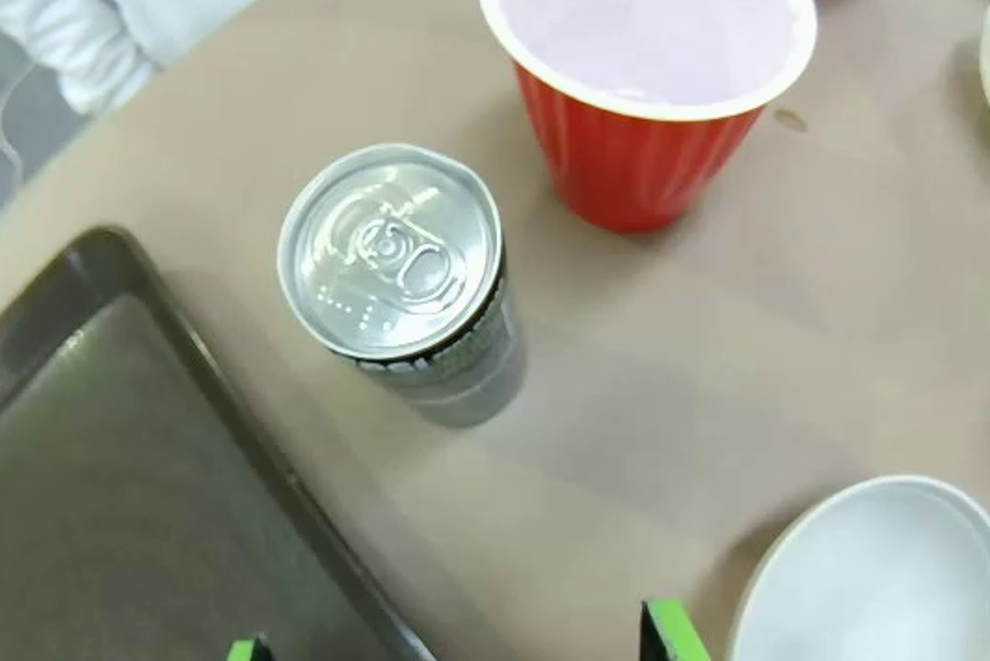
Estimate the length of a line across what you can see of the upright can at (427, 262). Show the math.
True size ≈ 4.9 cm
Edge pixels: (357, 367), (483, 181)
Apparent size = √((483 − 357)² + (367 − 181)²) = 225 px
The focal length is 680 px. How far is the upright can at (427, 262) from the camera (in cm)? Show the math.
Distance = focal length × true size ÷ apparent size = 680 × 4.9 ÷ 225 = 14.8 cm
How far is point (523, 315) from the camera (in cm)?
25.3
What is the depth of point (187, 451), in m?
0.259
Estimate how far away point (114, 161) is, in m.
0.304
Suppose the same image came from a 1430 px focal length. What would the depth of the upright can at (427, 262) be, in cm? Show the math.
Distance = focal length × true size ÷ apparent size = 1430 × 4.9 ÷ 225 = 31.1 cm
